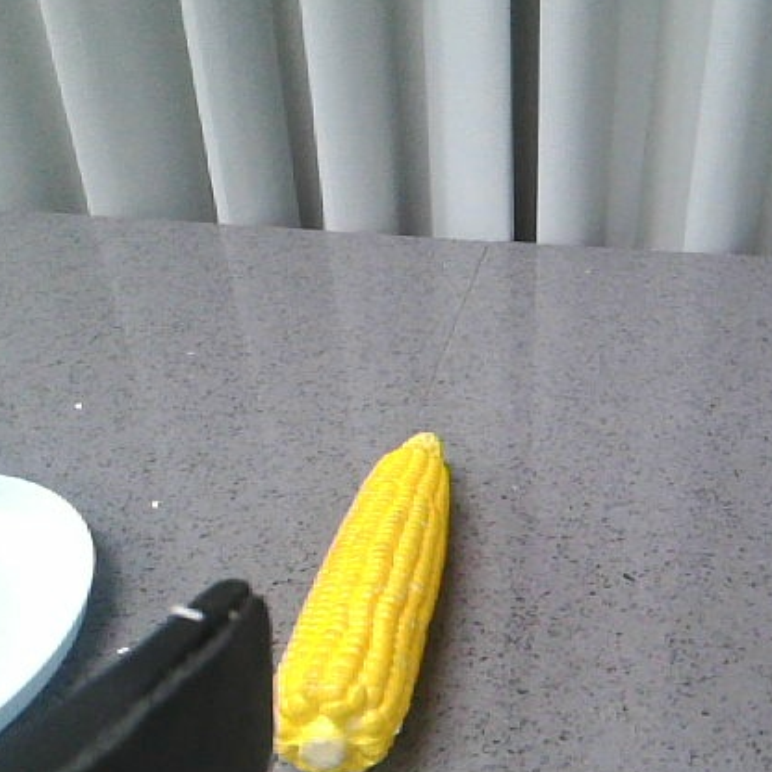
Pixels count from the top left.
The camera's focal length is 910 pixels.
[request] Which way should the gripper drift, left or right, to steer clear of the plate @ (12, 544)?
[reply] right
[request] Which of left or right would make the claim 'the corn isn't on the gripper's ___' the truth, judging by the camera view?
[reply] right
